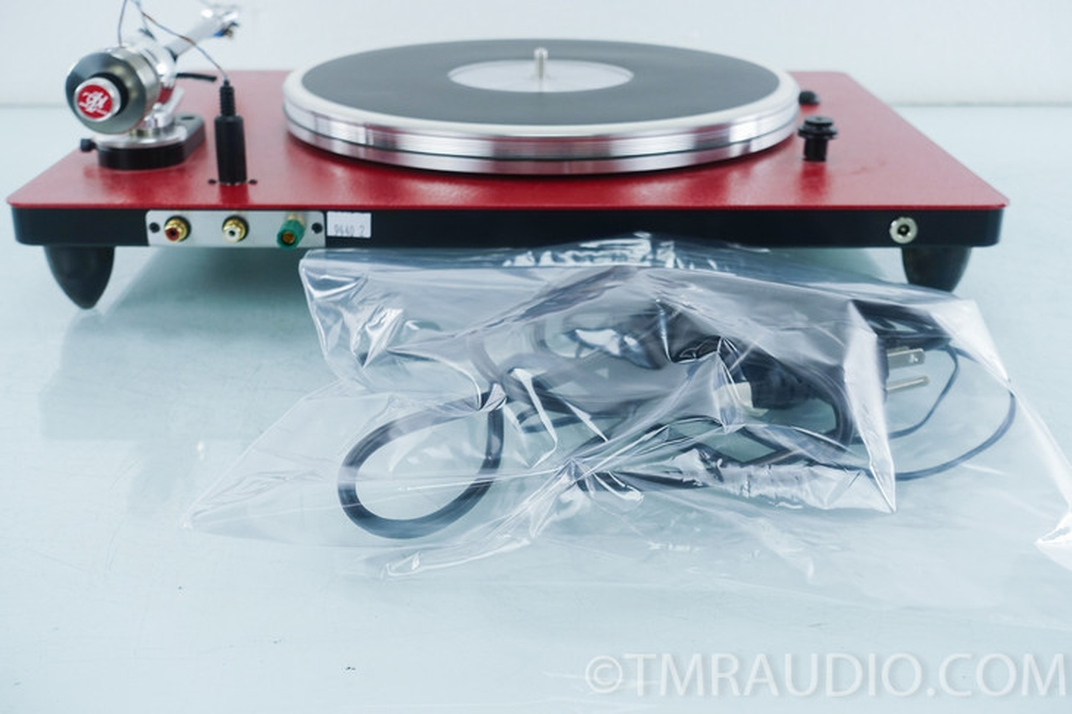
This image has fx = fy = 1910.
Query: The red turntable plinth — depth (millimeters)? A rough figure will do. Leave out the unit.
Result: 797
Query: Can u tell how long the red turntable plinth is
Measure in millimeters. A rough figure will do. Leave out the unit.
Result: 412
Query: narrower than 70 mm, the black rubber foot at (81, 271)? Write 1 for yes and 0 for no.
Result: 1
